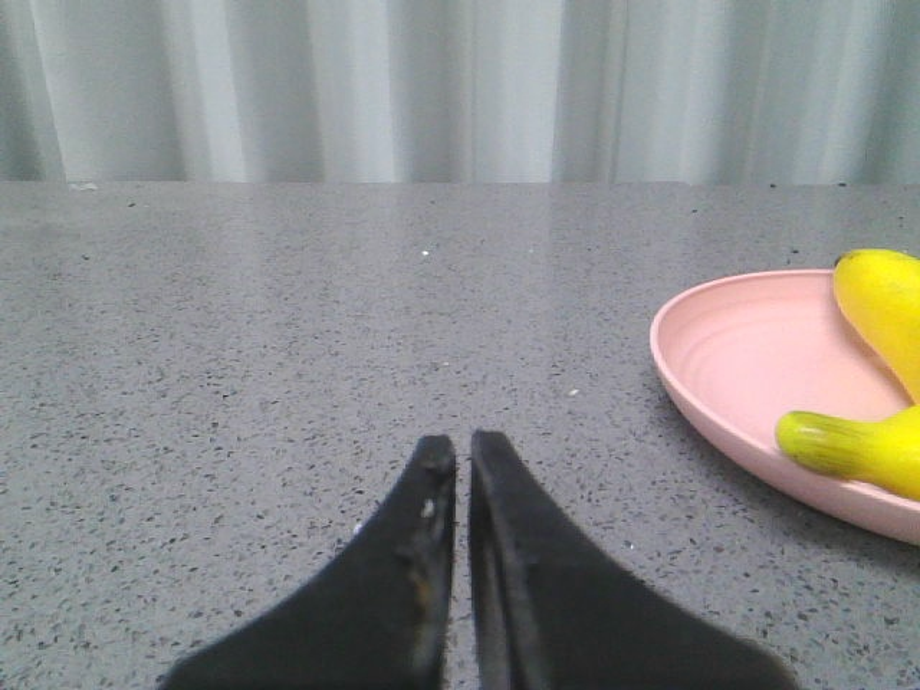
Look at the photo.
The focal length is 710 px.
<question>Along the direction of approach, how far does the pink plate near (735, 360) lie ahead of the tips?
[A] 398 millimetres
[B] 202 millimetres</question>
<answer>[B]</answer>
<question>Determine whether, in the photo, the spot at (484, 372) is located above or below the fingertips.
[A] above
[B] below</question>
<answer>[A]</answer>
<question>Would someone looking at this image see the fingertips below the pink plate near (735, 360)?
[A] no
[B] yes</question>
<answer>[B]</answer>
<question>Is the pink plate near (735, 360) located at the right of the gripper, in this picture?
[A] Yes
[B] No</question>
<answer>[A]</answer>
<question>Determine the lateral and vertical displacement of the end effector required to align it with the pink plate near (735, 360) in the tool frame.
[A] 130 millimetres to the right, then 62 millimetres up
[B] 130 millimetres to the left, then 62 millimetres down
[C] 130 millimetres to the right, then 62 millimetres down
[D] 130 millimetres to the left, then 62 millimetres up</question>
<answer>[C]</answer>
